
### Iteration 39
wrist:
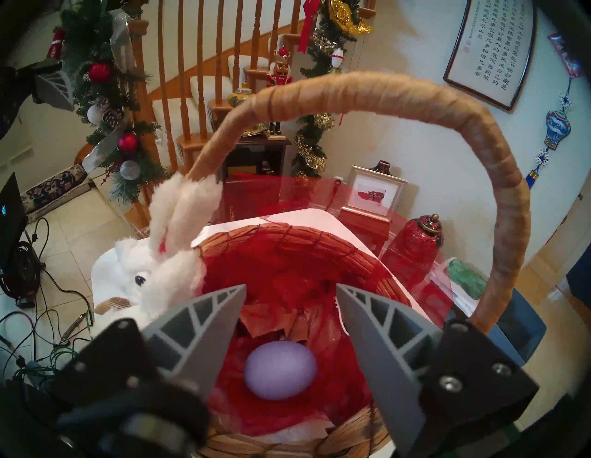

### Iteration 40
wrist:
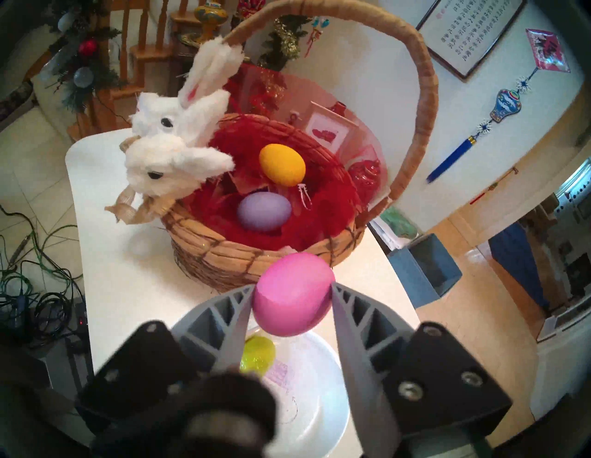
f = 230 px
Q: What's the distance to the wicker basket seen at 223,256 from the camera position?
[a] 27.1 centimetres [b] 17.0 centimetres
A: b
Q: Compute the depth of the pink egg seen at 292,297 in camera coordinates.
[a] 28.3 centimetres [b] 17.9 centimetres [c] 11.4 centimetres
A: c
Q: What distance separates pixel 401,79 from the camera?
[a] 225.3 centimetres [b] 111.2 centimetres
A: b
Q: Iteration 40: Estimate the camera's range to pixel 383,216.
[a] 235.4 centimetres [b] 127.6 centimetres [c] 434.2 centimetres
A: b
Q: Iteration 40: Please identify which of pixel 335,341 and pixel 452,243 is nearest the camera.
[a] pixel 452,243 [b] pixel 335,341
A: b
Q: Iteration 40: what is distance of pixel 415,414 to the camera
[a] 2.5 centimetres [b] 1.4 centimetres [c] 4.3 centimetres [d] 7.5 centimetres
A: c
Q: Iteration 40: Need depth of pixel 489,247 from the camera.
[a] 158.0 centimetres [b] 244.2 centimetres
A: b
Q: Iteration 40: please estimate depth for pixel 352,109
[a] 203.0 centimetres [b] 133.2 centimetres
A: b
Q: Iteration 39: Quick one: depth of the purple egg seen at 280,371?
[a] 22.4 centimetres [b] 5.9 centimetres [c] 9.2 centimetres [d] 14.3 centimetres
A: d
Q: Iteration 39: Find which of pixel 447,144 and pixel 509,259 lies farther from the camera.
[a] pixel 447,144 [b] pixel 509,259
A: a
